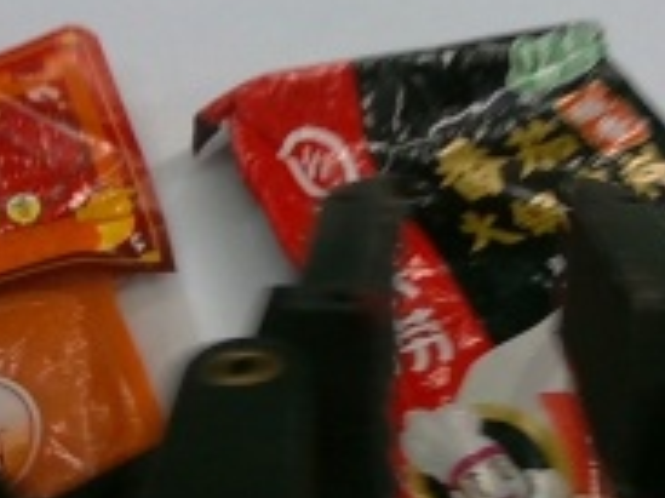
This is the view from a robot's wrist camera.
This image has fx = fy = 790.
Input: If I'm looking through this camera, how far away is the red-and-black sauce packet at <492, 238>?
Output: around 8.9 in
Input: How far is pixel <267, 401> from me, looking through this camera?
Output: around 2.7 in
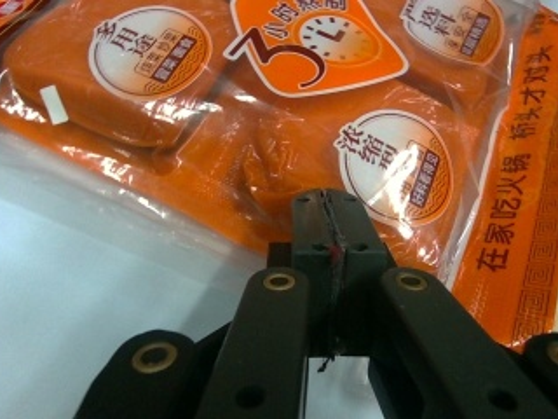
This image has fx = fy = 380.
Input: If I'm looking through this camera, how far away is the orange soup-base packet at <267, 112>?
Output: around 3.8 in
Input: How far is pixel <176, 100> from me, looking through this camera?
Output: around 4.2 in
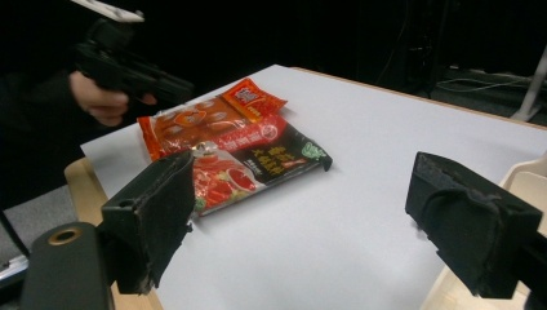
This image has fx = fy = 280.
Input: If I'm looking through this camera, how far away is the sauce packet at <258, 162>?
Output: around 15.3 in
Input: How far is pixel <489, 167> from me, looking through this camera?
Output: around 13.4 in
